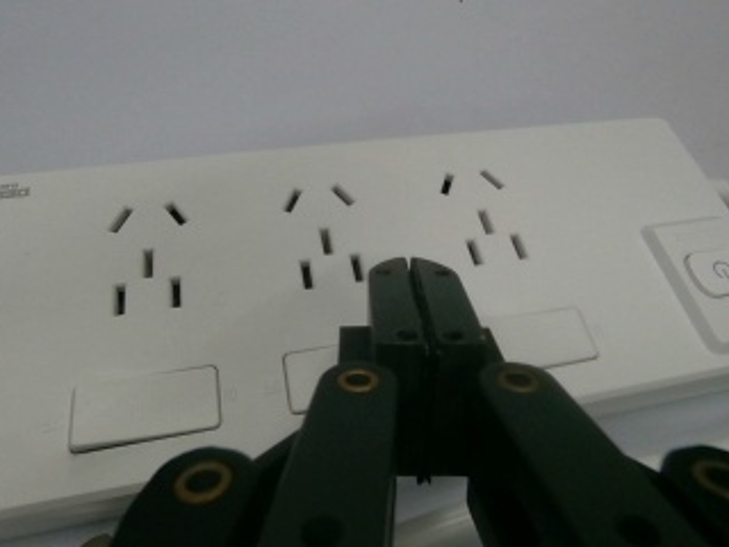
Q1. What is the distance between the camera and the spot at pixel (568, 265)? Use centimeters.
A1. Estimated at 13.1 cm.

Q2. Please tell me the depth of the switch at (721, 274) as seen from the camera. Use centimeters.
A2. Its depth is about 13.1 cm.

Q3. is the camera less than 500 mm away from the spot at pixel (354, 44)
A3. Yes

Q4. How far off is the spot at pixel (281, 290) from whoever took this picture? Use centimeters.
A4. 12.0 cm.

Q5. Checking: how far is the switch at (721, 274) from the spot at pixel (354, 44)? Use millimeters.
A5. approx 159 mm

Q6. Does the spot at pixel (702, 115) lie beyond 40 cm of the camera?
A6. No

